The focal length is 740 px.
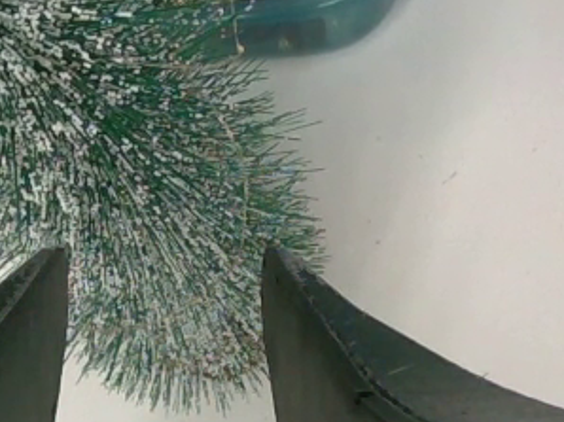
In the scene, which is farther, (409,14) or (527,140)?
(409,14)

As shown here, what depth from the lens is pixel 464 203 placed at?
440mm

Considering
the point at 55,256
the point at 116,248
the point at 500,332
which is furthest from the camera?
the point at 500,332

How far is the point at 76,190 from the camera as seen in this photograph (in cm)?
18.5

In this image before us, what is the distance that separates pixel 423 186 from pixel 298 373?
0.35 metres

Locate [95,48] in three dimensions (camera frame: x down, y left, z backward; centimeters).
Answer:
(-3.5, 4.0, -15.5)

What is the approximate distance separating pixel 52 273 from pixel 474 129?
1.204 ft

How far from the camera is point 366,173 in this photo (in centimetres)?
45.9

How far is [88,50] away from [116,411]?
0.32 metres

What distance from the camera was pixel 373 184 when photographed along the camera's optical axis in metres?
0.46

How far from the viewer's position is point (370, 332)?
10.2cm

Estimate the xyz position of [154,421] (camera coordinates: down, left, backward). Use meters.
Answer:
(0.121, 0.074, -0.425)

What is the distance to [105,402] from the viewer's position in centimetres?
43.5

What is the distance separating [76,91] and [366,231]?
30.4 cm

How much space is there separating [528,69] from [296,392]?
39.6 cm

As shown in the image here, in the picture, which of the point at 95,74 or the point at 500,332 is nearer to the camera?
the point at 95,74

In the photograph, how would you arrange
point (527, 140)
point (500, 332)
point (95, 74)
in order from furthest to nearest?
point (527, 140) → point (500, 332) → point (95, 74)

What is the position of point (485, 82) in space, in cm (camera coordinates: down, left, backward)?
(-7.8, -12.0, -46.6)

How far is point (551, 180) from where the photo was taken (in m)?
0.43

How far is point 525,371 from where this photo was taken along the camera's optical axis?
1.311 ft

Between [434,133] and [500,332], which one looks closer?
[500,332]

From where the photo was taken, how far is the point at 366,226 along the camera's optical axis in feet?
1.47

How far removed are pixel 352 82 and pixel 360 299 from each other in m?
0.14
